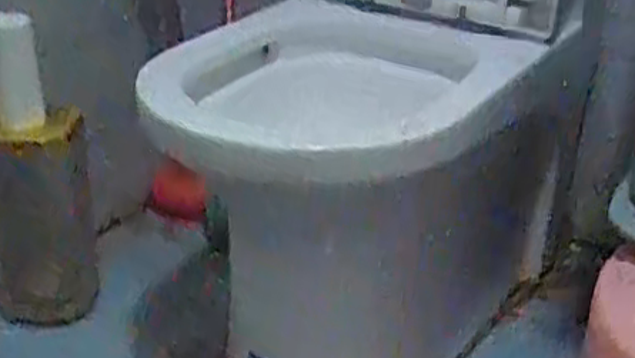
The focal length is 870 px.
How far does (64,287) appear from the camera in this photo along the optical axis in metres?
1.118

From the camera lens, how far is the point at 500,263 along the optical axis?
1027 mm

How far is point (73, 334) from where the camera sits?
1107 millimetres

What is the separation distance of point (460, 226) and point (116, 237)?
53.4 centimetres

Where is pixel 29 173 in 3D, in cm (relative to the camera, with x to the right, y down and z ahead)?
(-35.7, -0.7, 109.0)

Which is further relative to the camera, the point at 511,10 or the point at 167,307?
the point at 167,307

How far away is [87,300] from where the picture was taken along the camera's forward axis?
113.9 cm

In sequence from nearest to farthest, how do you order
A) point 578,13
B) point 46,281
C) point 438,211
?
point 438,211 → point 578,13 → point 46,281

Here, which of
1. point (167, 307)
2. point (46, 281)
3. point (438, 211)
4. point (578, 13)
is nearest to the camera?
point (438, 211)

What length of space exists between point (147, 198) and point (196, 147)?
513 mm

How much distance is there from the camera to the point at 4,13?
3.356 ft

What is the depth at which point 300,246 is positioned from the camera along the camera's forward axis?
904mm

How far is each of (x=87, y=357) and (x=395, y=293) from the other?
0.397 m

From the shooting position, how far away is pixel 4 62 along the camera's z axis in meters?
1.019

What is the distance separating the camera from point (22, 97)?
1039 millimetres

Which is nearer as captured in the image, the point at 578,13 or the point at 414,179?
the point at 414,179

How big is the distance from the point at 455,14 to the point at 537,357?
1.370 ft

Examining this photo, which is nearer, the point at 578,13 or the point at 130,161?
the point at 578,13

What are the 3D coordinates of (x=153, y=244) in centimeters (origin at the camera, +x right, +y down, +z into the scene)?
(-23.6, 9.4, 126.3)

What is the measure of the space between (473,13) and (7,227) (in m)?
0.659

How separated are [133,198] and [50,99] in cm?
30.7

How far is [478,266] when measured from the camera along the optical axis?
972 mm

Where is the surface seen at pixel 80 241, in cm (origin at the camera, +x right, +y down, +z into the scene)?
(-30.3, 8.0, 112.5)
